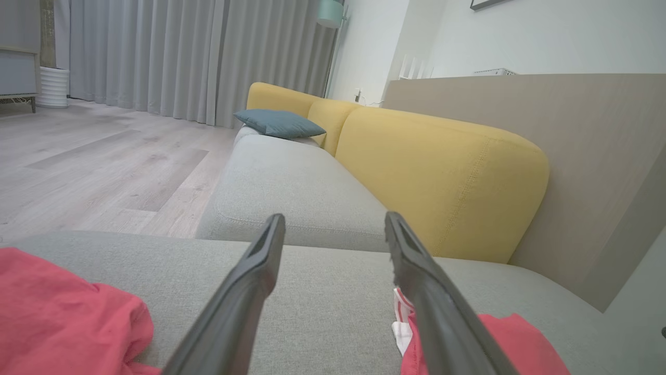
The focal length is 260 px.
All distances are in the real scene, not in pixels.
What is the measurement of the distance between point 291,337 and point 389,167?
0.807m

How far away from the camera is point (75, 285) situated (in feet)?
0.687

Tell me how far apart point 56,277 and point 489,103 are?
1223mm

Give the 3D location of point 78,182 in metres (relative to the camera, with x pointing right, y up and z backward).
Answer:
(-1.217, 0.077, -1.161)

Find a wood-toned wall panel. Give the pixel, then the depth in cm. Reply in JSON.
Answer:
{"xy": [572, 146], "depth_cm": 68.8}

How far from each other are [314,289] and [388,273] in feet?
0.496

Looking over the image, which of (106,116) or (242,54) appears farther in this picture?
(242,54)

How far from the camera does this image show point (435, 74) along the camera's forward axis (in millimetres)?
1668

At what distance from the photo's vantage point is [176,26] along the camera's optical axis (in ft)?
9.387

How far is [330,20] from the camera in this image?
2.881 m

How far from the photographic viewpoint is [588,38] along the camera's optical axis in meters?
0.838

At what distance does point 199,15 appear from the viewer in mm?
2878

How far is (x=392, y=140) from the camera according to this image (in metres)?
0.999

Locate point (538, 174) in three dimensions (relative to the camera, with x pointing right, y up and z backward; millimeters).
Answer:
(554, 66, -672)

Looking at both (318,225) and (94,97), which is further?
(94,97)

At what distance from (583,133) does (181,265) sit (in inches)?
38.65

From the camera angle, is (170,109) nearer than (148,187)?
No

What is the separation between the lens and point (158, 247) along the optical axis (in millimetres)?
371
